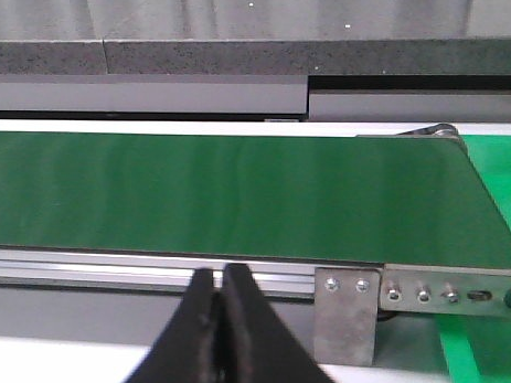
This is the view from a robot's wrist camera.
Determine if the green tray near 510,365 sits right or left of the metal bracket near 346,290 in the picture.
Right

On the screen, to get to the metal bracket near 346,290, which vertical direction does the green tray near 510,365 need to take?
Up

